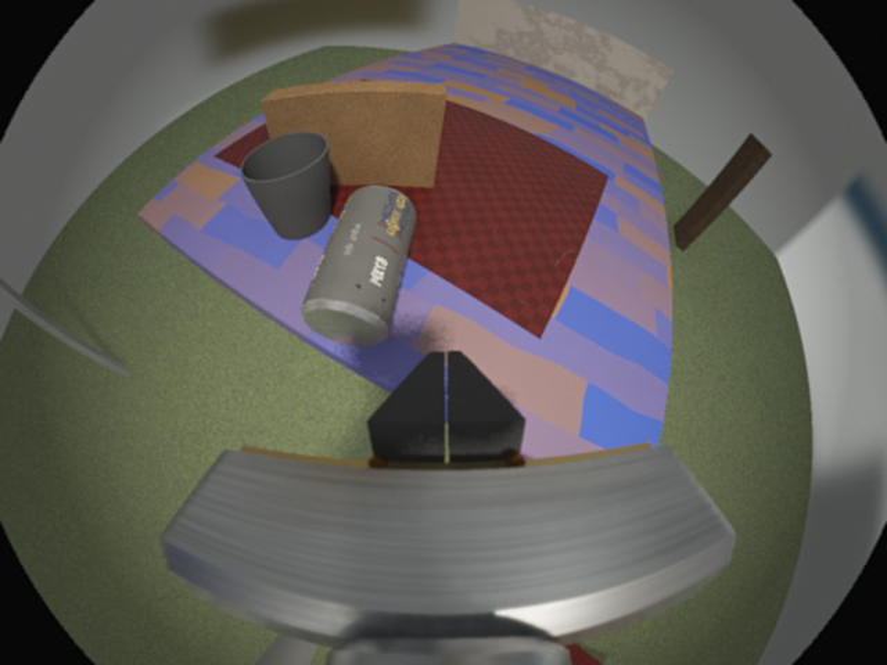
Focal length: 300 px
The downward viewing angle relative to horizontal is 64°.
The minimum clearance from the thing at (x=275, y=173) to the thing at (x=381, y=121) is 1.6 centimetres.
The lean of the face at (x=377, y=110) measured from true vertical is 0°.
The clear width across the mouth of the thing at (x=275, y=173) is 8.1 centimetres.
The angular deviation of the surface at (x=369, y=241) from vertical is 75°.
